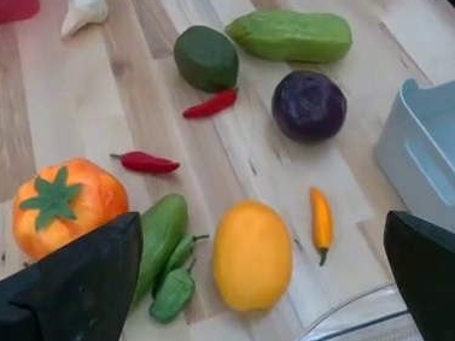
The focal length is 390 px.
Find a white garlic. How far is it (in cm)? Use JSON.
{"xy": [85, 5], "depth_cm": 41.0}
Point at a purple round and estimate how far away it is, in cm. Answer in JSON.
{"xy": [308, 104], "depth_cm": 32.4}
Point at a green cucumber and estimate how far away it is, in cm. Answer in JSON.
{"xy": [290, 34], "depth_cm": 38.2}
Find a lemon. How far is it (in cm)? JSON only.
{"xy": [250, 257], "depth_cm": 25.7}
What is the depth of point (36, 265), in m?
0.07
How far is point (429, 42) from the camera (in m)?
0.43
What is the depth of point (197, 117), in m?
0.38
